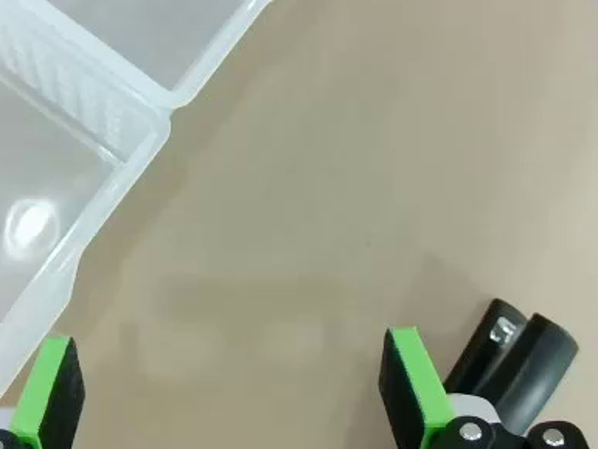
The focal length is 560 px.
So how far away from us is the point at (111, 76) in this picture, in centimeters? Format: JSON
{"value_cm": 18.1}
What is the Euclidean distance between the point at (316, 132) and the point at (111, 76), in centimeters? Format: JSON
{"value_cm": 12.1}
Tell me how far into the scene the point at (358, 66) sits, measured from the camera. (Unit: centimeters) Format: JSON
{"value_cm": 28.8}
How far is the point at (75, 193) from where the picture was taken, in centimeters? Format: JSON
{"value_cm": 23.9}
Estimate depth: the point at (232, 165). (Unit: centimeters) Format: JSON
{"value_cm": 26.4}
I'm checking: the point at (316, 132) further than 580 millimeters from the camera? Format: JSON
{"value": false}
